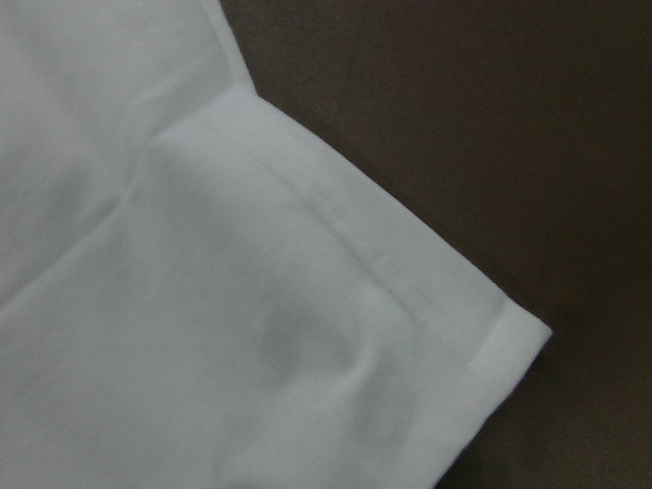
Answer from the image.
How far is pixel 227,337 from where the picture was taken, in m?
0.142 metres

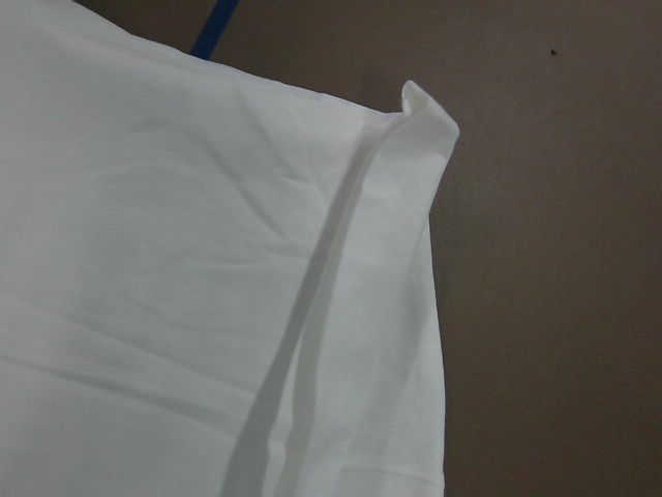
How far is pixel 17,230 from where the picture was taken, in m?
0.208 metres

